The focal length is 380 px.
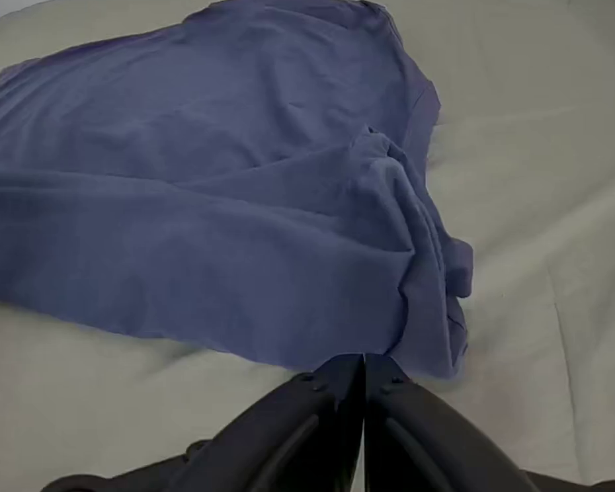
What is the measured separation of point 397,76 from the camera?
27.9cm

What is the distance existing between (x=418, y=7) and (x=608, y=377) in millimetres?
459

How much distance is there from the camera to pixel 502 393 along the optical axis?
159mm

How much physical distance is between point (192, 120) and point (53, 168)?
0.140 metres

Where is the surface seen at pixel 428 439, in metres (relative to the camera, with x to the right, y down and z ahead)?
(0.022, 0.039, 0.066)

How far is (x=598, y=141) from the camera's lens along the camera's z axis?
0.230 meters

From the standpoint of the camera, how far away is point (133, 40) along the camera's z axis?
408 mm

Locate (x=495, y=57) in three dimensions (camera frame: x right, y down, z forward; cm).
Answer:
(18.7, -18.8, 31.2)

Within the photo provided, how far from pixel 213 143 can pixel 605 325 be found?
0.937ft

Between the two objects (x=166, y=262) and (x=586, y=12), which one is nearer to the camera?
(x=166, y=262)

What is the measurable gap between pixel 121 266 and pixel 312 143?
14.6 centimetres

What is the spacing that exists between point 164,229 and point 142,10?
0.551 m

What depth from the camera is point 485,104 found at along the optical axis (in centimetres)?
27.3

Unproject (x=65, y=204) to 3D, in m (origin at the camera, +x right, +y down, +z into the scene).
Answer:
(-0.174, -0.023, 0.235)

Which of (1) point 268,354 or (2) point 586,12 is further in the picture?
(2) point 586,12

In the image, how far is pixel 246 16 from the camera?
346mm

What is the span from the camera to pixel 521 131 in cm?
25.0

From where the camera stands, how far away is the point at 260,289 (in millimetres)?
188

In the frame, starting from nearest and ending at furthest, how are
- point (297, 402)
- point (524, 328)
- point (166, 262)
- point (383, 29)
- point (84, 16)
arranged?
point (297, 402), point (524, 328), point (166, 262), point (383, 29), point (84, 16)

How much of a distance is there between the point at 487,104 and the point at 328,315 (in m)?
0.226

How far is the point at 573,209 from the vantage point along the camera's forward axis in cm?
20.4

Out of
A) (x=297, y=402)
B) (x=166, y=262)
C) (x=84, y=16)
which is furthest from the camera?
(x=84, y=16)
